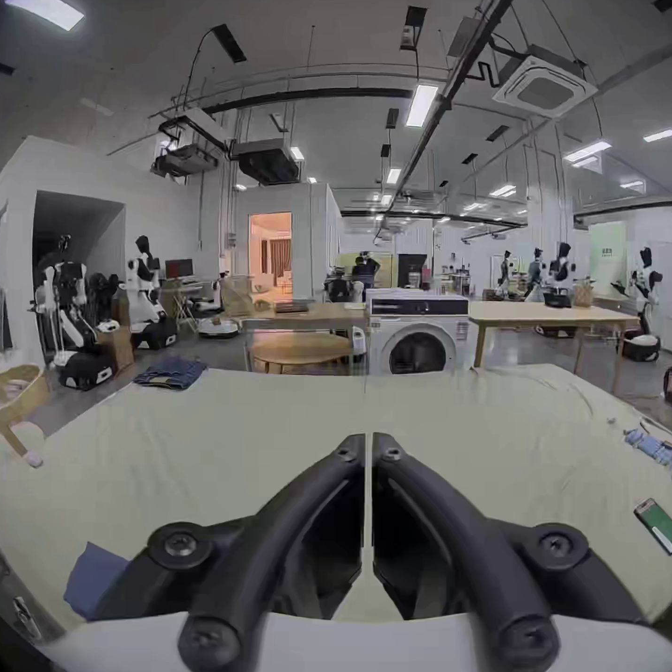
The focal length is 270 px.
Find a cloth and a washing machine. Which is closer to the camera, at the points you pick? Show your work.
Cloth: at (175, 373), depth ≈ 88.5 cm
Washing machine: at (418, 330), depth ≈ 148.1 cm
Comparison: 88.5 < 148.1
Closer to the camera: cloth
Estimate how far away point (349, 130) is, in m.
6.443
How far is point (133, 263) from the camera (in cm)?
254.5
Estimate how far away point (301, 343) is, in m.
2.027
